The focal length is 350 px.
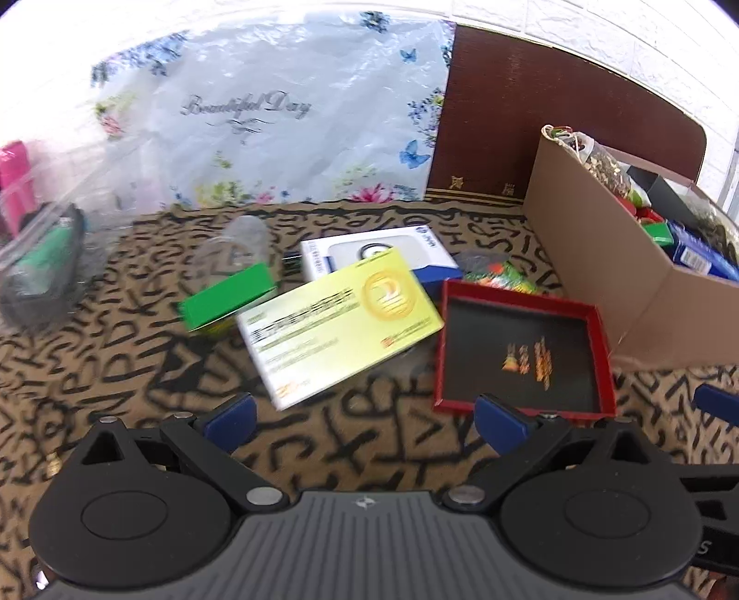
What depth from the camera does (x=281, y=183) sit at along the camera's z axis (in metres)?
0.411

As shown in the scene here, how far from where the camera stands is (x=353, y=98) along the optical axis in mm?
335

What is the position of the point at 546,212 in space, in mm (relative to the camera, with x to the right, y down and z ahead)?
(202, -111, 331)

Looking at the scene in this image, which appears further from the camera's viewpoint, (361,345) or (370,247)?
(370,247)

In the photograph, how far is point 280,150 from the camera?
0.379 m

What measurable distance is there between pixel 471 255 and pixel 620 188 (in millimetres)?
191

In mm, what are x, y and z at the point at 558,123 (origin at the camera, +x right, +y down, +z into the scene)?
(249, -242, 339)

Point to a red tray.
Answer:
(522, 351)

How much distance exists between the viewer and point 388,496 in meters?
0.060

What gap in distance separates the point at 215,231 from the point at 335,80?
8.54 inches

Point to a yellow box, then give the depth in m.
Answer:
(337,323), 0.212 m

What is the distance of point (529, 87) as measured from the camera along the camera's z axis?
1.028 feet

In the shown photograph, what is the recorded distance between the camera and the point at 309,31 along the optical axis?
0.910ft

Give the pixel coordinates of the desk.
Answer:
(139, 369)

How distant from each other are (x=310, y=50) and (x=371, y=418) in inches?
14.57

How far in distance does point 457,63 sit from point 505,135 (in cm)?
11.0

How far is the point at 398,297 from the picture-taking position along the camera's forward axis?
8.84 inches

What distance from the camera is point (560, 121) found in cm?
33.6

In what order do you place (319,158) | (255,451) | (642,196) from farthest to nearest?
(319,158), (642,196), (255,451)

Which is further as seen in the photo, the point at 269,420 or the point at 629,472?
the point at 269,420
